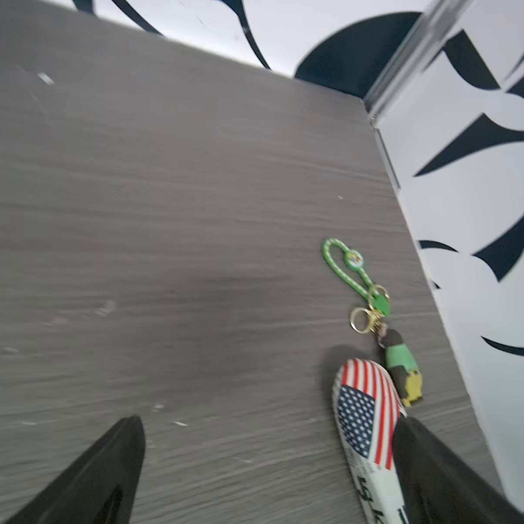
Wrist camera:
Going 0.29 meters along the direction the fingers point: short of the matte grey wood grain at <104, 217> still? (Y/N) N
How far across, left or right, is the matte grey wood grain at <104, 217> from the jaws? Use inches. left: 5.5 inches
